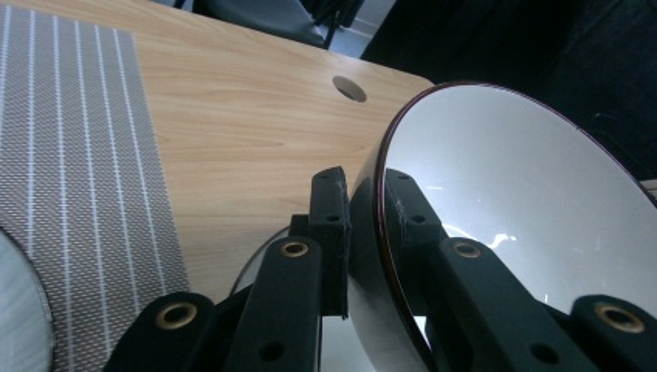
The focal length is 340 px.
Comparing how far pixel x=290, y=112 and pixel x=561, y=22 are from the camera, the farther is pixel x=561, y=22.
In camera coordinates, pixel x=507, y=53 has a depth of 127.2 cm.
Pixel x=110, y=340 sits 14.5 cm from the camera.
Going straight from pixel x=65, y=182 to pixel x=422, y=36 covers 140.9 cm.
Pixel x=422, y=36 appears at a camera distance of 134.2 cm.
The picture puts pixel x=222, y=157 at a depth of 24.6 cm.
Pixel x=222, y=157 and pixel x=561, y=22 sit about 135.5 cm from each other.
